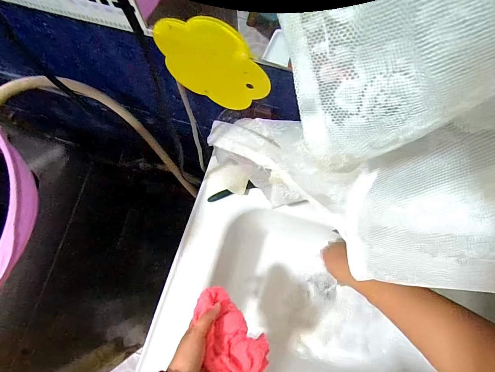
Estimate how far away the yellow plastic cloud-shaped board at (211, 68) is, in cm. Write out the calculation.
Edges: (173, 17), (234, 110)
Actual span ≈ 7.9 cm
Span in the image = √((234 - 173)² + (110 - 17)²) = 111 px
Focal length ≈ 290 px
Distance from the camera = focal length · actual span / span in the image = 290 · 7.9 / 111 = 20.6 cm
